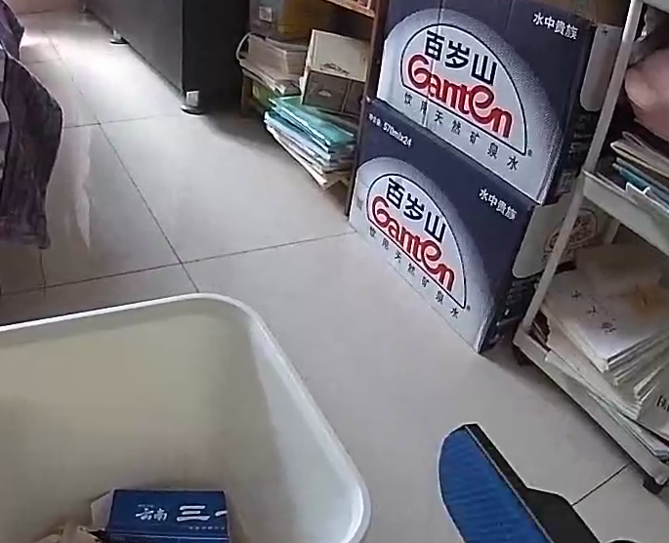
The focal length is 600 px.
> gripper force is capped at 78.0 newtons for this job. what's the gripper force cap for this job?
78.0 newtons
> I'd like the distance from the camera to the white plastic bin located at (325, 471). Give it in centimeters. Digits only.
34.2
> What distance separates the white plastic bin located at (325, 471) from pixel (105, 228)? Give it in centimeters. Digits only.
73.1
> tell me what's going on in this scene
an open white bin with a small blue box inside sits on a pale tiled floor, with a blue and black gripper jaw or tool nearby. behind it are two stacked ganten water cartons, piles of books and papers, and a white shelf unit on the right. there's some dark patterned fabric at the left edge.
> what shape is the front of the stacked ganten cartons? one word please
rectangular
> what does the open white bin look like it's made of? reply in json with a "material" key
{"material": "plastic"}
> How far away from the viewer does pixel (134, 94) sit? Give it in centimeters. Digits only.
146.6
